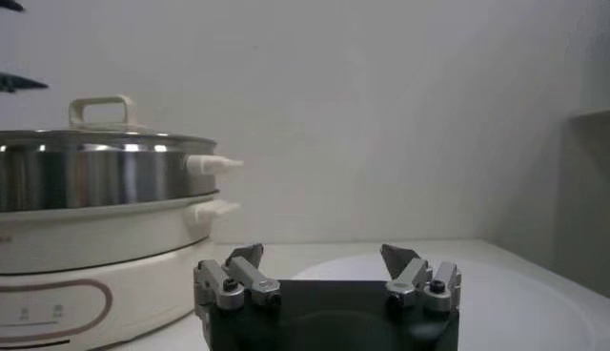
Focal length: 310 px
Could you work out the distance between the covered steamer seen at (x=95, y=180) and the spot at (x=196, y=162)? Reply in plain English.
That's roughly 10 cm.

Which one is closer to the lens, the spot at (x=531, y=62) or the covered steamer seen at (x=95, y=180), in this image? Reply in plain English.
Pretty sure it's the covered steamer seen at (x=95, y=180).

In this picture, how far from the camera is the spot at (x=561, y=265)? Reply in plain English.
73 cm.

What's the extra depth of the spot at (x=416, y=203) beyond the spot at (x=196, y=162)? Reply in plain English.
Estimated 37 cm.

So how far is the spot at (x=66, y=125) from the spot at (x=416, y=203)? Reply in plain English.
Somewhere around 87 cm.

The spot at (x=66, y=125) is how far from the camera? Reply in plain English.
76 cm from the camera.

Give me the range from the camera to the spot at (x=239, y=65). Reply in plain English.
73 cm, roughly.

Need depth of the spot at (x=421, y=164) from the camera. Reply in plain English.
Looks like 73 cm.

